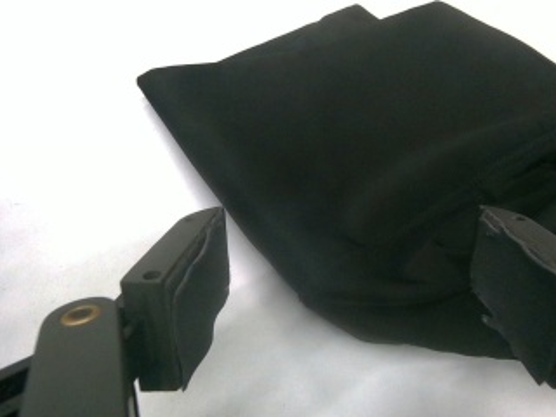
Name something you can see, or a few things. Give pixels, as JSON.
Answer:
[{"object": "cloth", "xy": [379, 157]}]

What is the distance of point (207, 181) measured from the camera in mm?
152

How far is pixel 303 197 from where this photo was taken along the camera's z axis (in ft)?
0.51

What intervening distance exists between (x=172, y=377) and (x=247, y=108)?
0.436ft

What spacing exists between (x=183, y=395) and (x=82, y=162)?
0.323 feet

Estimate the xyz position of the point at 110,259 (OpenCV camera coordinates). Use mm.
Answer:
(-57, 18, 135)

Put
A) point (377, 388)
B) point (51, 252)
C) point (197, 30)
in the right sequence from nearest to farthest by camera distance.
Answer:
1. point (377, 388)
2. point (51, 252)
3. point (197, 30)

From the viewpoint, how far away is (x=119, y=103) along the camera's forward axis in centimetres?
17.6

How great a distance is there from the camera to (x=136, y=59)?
0.633 ft

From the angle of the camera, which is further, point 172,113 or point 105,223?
point 172,113

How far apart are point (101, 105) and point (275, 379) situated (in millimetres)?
138

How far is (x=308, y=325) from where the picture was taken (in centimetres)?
12.3

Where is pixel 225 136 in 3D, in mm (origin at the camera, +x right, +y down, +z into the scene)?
(-23, -32, 170)

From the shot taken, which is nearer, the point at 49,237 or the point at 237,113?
the point at 49,237

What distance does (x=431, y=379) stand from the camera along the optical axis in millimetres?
117

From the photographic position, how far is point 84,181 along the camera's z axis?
152 mm

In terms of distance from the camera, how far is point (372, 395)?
114 millimetres

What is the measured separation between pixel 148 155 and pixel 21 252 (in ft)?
0.18
